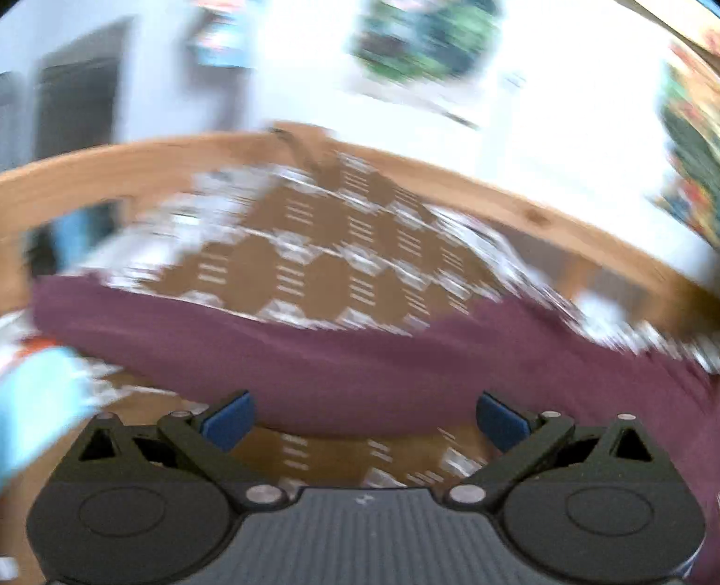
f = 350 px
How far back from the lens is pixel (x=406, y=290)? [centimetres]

Close to 39 cm.

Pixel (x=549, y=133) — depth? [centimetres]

About 49 cm.

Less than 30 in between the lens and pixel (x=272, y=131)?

Yes.

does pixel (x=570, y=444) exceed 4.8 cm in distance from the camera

Yes.

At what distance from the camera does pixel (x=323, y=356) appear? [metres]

Looks like 0.27 m.

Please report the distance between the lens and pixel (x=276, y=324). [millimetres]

That's 280 mm.

